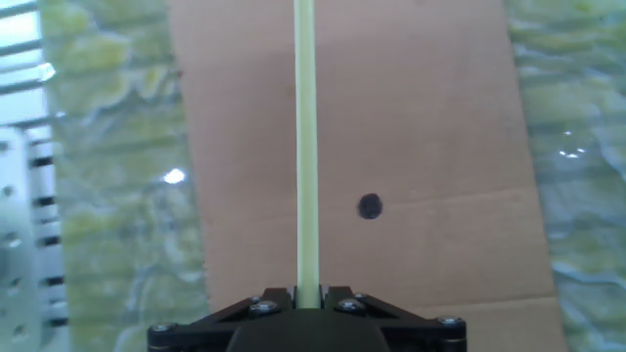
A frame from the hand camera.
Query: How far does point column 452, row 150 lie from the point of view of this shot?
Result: That's 0.368 m.
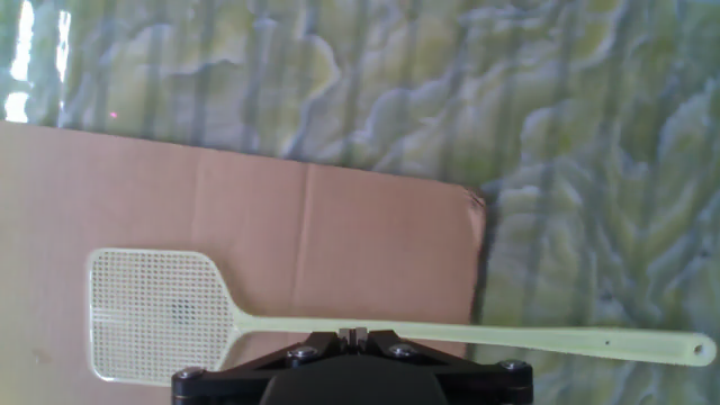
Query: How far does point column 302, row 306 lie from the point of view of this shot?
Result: That's 0.309 m.
